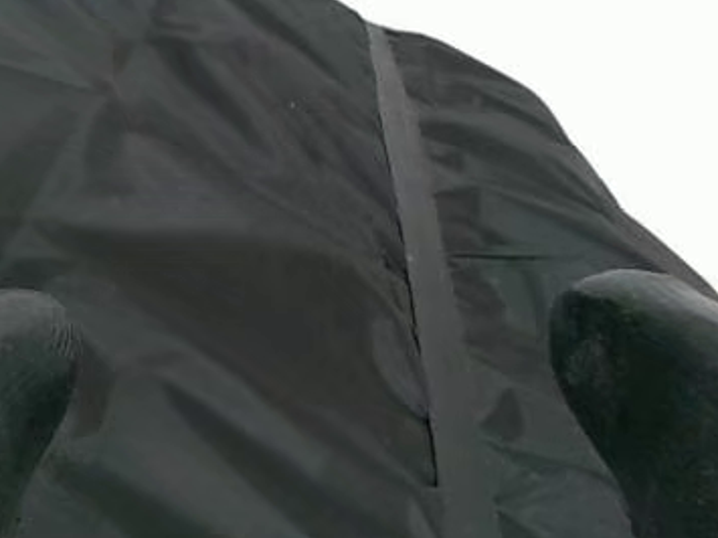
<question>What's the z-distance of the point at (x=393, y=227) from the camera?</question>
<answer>29.6 centimeters</answer>
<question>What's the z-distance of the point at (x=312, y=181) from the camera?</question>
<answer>29.4 centimeters</answer>
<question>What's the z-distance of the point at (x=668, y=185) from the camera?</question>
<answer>58.9 centimeters</answer>
